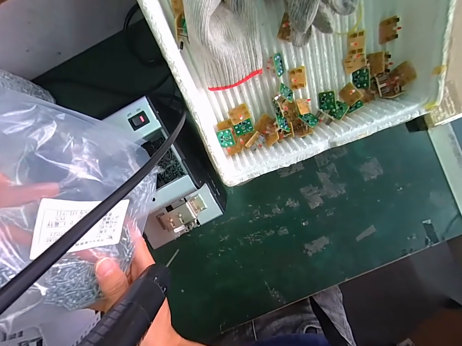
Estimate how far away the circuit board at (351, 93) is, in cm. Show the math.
Opposite edges: (345, 85), (360, 100)
Real size ≈ 3.2 cm
Apparent size = √((360 − 345)² + (100 − 85)²) = 21 px
Focal length ≈ 230 px
Depth = focal length × real size / apparent size = 230 × 3.2 / 21 = 35.0 cm
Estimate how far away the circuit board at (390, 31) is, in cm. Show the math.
Opposite edges: (398, 16), (380, 43)
Real size ≈ 4.6 cm
Apparent size = √((398 − 380)² + (43 − 16)²) = 32 px
Depth = focal length × real size / apparent size = 230 × 4.6 / 32 = 33.1 cm
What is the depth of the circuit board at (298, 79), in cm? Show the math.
Opposite edges: (297, 67), (297, 89)
Real size ≈ 3.3 cm
Apparent size = 89 − 67 = 22 px
Depth = focal length × real size / apparent size = 230 × 3.3 / 22 = 34.5 cm
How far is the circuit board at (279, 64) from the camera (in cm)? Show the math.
Opposite edges: (276, 52), (281, 76)
Real size ≈ 3.4 cm
Apparent size = √((281 − 276)² + (76 − 52)²) = 25 px
Depth = focal length × real size / apparent size = 230 × 3.4 / 25 = 31.3 cm
